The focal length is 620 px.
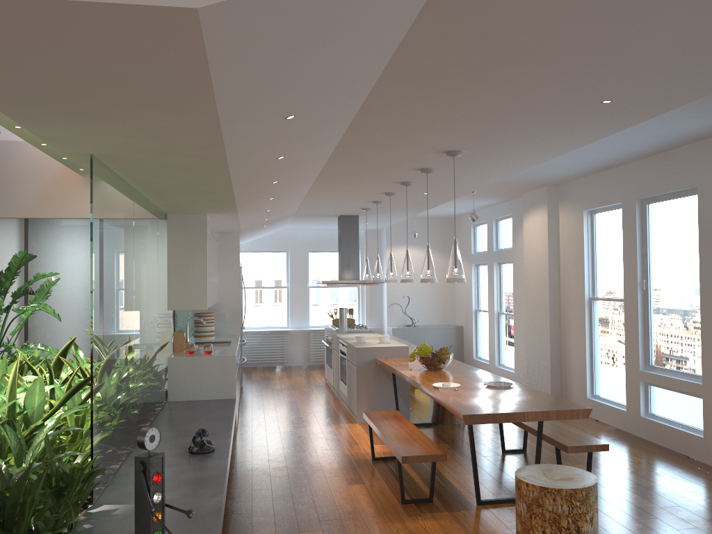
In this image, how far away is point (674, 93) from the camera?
10.6 ft

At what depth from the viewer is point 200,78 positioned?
7.01 ft

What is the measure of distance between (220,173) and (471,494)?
2.88 m

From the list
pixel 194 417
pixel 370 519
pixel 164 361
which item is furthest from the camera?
pixel 164 361

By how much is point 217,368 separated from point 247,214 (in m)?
1.70

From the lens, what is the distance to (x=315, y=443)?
5917 mm

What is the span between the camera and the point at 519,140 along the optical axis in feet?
14.1

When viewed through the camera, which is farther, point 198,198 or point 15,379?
point 198,198

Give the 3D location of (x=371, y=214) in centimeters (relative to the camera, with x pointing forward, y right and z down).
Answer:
(897, 23, -76)

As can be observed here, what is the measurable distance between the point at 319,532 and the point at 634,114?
10.4 feet

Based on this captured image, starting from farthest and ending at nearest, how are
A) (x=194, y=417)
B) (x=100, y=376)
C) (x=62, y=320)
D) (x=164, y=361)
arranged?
(x=62, y=320) → (x=164, y=361) → (x=194, y=417) → (x=100, y=376)

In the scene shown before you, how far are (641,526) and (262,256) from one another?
8.67 metres

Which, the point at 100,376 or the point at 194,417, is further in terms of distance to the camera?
the point at 194,417

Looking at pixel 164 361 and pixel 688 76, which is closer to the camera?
pixel 688 76

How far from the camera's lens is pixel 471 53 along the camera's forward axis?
2633mm

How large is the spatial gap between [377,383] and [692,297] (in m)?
3.21

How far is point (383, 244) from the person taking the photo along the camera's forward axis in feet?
37.7

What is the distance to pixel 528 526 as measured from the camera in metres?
3.50

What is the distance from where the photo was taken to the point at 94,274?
3389mm

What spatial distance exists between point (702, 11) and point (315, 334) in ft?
31.7

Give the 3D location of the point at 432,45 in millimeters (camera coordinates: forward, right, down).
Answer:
(2544, 314, -914)

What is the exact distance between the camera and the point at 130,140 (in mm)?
3060

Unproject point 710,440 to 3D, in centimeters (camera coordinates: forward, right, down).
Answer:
(511, 294, 144)
